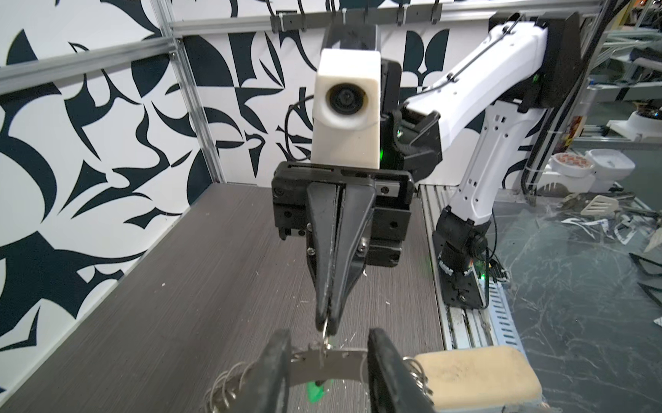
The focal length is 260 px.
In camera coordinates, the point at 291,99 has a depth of 0.756m.
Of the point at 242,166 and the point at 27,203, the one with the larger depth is the point at 242,166.
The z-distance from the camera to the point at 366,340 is 0.470m.
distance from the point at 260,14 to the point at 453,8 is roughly 0.460m
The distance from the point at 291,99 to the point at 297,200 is 0.657m.
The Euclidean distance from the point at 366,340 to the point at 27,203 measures 0.654m.
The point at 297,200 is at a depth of 0.178m.
